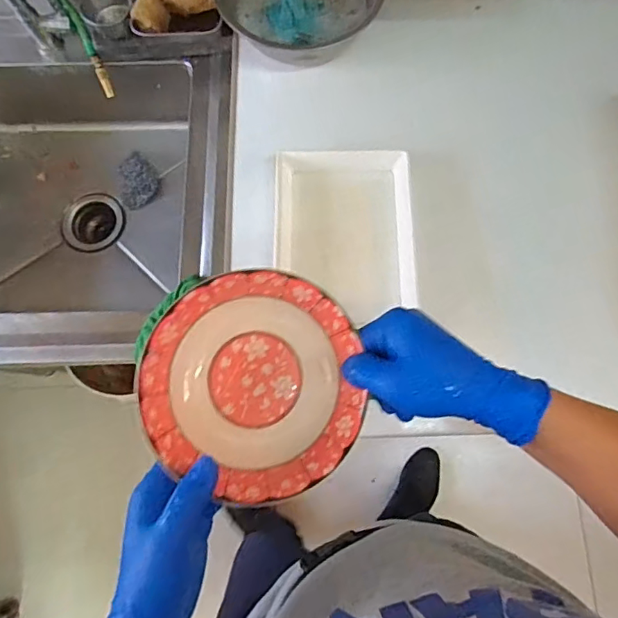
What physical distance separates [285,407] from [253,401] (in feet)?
0.087

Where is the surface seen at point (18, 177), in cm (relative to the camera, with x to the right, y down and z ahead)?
(-56.4, -26.2, 98.9)

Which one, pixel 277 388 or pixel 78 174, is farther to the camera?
pixel 78 174

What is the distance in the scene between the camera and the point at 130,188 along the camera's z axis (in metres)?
0.933

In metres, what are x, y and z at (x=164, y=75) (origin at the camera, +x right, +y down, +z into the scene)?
(-0.284, -0.463, 0.958)

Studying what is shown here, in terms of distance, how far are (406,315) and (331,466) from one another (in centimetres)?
12.6

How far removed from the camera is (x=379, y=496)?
4.715ft

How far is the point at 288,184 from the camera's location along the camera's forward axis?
2.129 ft

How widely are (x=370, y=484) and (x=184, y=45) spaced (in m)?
1.182

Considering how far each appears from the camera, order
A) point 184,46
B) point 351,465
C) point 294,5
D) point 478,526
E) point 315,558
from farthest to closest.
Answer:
point 351,465 → point 478,526 → point 184,46 → point 294,5 → point 315,558

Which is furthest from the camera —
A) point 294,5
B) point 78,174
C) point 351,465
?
point 351,465

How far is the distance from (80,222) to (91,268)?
0.117 metres

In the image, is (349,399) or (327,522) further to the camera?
(327,522)

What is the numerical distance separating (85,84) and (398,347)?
35.41 inches

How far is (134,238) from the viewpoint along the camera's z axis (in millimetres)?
959

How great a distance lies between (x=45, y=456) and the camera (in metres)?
1.573

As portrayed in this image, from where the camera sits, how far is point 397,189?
64.1cm

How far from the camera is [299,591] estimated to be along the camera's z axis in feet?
1.438

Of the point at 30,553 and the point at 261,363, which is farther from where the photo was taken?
the point at 30,553

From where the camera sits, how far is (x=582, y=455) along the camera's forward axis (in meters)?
0.361

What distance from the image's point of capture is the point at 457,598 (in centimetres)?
34.5

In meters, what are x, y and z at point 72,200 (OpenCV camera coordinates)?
(-0.463, -0.221, 0.999)

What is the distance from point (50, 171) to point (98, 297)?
11.12 inches
